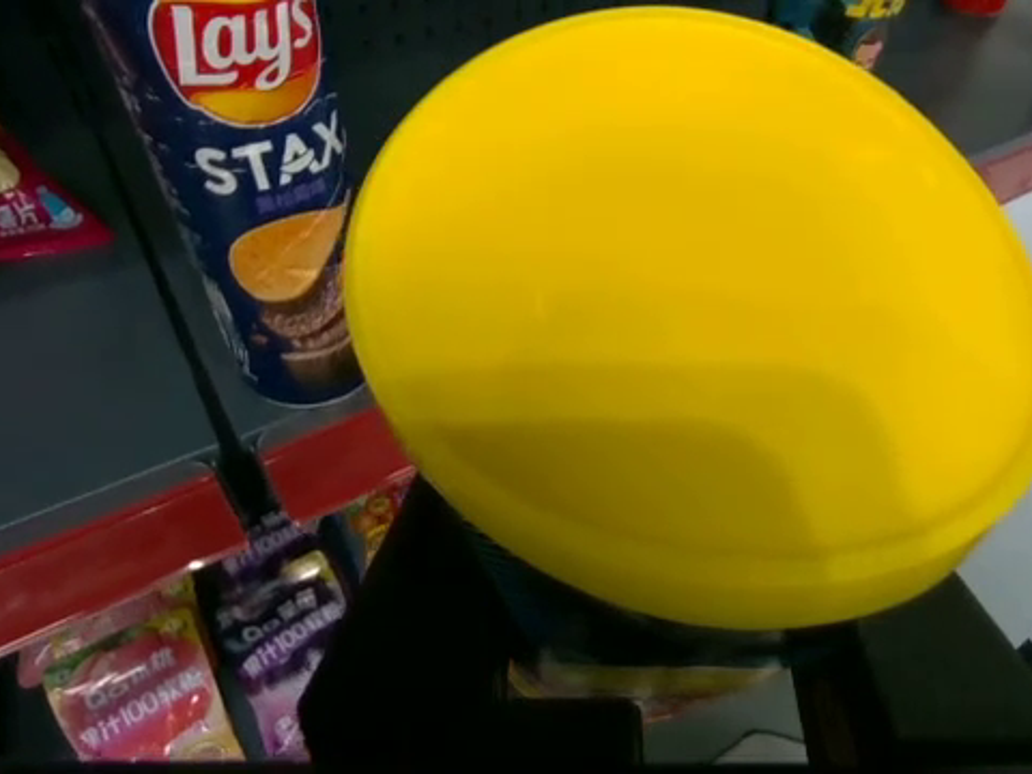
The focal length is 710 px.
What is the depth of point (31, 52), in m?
0.426
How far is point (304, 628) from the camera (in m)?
0.639
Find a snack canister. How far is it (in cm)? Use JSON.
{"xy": [218, 61], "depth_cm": 20.2}
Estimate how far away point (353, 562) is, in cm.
68.5
